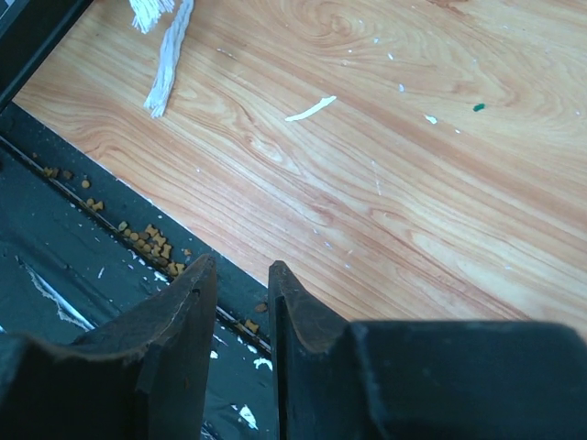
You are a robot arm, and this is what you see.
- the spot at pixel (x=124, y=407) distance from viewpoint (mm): 55
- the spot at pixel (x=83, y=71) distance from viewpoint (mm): 300
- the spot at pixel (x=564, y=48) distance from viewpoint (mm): 221
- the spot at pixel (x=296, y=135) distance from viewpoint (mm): 252
